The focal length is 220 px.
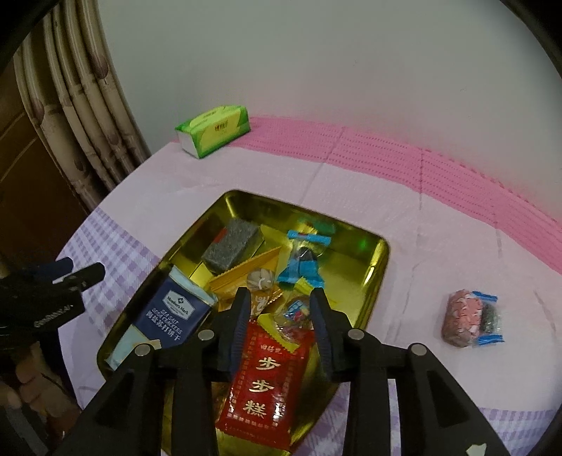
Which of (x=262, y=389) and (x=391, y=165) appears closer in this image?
(x=262, y=389)

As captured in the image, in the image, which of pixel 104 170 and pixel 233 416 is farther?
pixel 104 170

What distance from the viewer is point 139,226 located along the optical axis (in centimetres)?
29.1

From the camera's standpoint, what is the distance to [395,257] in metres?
0.207

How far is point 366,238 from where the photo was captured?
0.176m

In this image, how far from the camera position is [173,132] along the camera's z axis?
68.8cm

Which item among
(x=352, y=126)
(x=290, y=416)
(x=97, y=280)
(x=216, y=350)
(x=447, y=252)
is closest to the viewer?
(x=216, y=350)

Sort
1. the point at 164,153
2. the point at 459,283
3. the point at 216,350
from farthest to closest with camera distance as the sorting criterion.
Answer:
the point at 164,153, the point at 459,283, the point at 216,350

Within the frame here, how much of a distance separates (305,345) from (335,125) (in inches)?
16.24

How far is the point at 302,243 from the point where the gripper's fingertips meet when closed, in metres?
0.085

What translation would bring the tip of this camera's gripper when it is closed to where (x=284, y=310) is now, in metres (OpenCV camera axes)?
(0.003, 0.020, 0.037)

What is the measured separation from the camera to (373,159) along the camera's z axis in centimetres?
31.5

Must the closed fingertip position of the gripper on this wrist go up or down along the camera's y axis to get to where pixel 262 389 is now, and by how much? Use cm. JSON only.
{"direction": "down", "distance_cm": 8.0}

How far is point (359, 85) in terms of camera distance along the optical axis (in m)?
0.306

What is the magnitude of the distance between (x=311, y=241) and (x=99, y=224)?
407 millimetres

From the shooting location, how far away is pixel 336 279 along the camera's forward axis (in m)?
0.202

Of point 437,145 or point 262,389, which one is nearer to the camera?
point 262,389

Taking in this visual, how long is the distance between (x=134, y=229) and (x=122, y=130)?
82.3cm

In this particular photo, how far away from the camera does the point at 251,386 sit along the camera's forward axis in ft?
0.461

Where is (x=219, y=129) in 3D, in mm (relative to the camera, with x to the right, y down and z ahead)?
(-118, -214, 377)

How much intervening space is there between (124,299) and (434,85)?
566 millimetres

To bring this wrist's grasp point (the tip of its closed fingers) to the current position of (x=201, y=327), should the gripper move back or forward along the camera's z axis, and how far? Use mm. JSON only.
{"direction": "forward", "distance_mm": 36}

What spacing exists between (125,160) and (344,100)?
97.9 cm

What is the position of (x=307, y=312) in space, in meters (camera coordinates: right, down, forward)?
(0.022, 0.058, 0.164)

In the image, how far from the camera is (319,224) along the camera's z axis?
199 millimetres

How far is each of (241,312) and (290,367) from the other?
0.088 metres

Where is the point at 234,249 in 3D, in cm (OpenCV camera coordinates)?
(-4.3, 1.0, 20.8)
